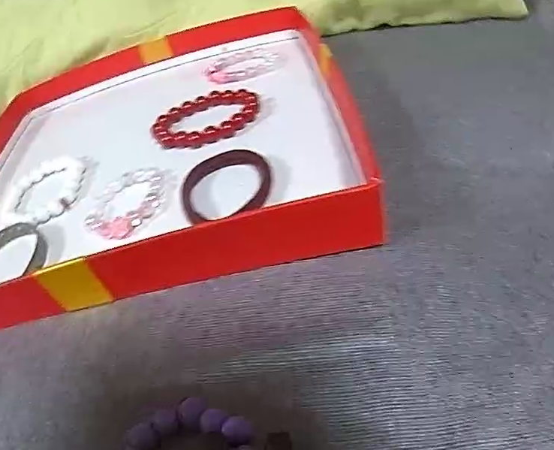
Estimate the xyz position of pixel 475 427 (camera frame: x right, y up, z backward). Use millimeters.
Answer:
(61, -57, -120)

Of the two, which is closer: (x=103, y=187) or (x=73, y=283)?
(x=73, y=283)

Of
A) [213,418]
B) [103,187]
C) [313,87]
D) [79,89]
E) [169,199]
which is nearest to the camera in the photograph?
[213,418]

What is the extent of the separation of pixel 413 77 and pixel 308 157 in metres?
0.130

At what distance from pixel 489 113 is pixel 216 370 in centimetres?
21.8

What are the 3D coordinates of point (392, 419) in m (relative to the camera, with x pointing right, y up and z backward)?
(0.036, -0.057, -0.128)

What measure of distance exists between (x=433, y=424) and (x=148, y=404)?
9.6 cm

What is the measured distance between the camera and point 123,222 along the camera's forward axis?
221 millimetres

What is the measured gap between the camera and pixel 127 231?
0.704ft

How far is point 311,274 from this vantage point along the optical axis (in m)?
0.178

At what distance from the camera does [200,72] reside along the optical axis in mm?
345

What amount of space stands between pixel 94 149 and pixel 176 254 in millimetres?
161

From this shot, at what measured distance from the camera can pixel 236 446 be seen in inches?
4.60

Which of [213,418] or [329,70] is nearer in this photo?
[213,418]

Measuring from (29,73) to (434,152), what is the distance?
0.359 meters

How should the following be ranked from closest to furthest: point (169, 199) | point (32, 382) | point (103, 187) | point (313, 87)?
point (32, 382) → point (169, 199) → point (103, 187) → point (313, 87)

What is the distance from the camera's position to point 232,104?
28.7 cm

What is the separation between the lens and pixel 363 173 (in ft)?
0.663

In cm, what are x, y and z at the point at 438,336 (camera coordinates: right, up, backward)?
(5.6, -3.6, -14.8)

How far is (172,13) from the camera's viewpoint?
391 millimetres

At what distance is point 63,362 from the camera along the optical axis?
169 mm

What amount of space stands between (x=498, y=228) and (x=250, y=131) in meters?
0.142

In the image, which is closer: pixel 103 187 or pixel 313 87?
pixel 103 187
